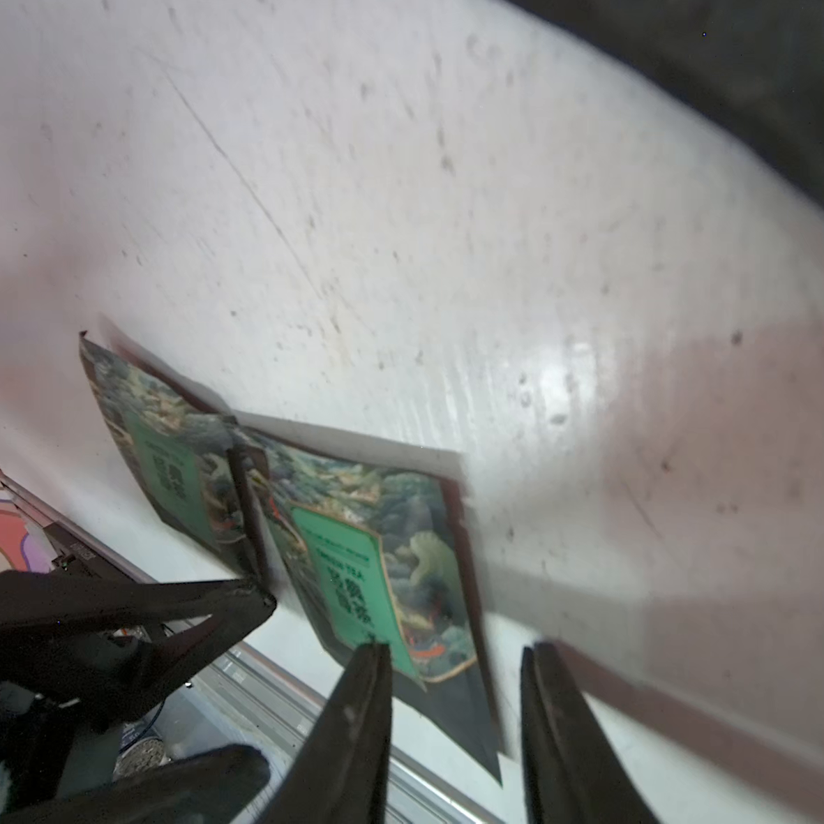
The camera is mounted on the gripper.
the green tea bag at (x=383, y=566) approach-axis distance ahead of gripper (m) = 0.024
the green tea bag at (x=383, y=566) lateral offset relative to the gripper (m; positive means right) = -0.021
vertical gripper jog to the green tea bag at (x=383, y=566) in wrist frame (m; count down as positive) = -0.003
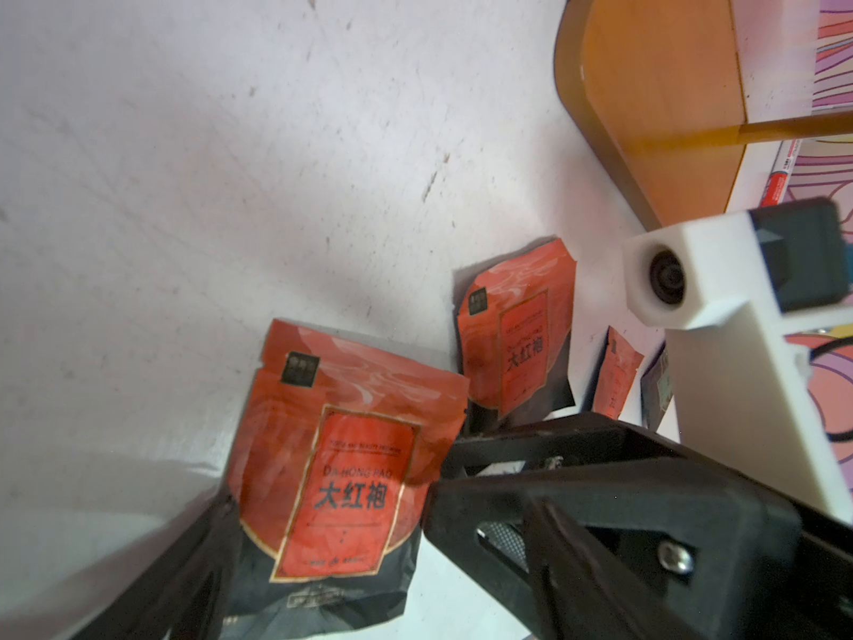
the orange tea bag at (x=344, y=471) approach-axis distance ahead of gripper (m) = 0.015
the orange tea bag lateral offset relative to the gripper (m; positive means right) = -0.011
